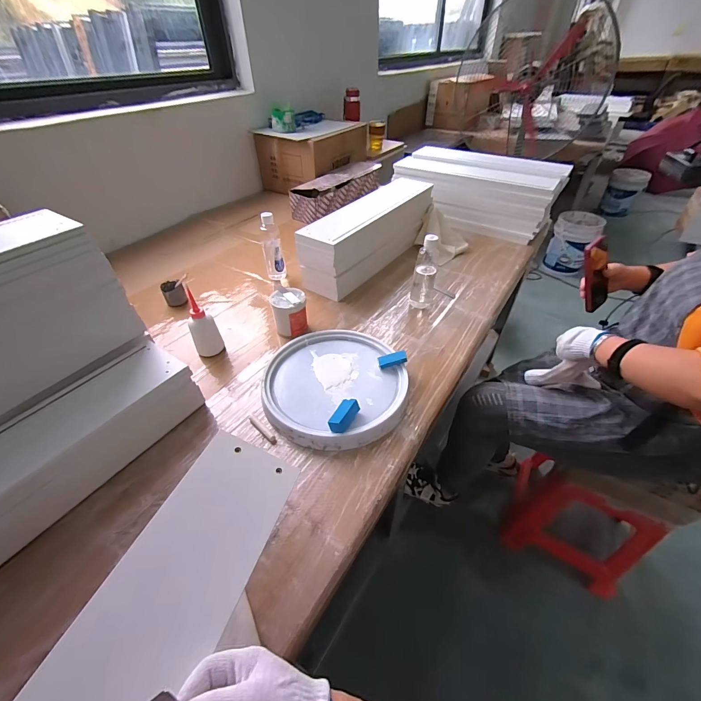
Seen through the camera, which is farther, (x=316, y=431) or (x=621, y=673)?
(x=621, y=673)

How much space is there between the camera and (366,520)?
49.7cm

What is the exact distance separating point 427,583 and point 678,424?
0.864 meters

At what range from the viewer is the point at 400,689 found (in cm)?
92.3

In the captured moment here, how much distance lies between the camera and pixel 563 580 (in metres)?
1.078

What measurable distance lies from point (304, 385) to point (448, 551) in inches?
35.68

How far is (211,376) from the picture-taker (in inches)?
29.18

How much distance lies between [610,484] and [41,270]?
1.399 m

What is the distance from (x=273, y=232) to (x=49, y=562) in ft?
2.736

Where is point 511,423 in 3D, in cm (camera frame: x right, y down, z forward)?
(36.6, 16.8, 75.7)

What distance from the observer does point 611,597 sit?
1.043 m

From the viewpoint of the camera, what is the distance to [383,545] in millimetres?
945

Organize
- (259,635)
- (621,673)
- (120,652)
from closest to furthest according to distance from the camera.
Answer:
(120,652)
(259,635)
(621,673)

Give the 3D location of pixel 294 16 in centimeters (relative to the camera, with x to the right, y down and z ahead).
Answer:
(-24.7, -145.7, 152.6)

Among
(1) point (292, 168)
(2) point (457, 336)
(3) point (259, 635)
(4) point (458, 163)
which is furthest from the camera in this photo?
(1) point (292, 168)

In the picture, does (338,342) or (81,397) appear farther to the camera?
(338,342)

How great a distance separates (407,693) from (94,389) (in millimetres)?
1165

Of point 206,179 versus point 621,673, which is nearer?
point 621,673

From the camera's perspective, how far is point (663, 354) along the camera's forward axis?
1.797 ft

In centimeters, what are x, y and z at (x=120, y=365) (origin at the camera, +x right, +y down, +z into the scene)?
(-43.3, 2.9, 61.5)

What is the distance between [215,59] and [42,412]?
5.001 feet

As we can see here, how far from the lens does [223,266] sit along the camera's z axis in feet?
3.668

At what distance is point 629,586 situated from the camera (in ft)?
3.470
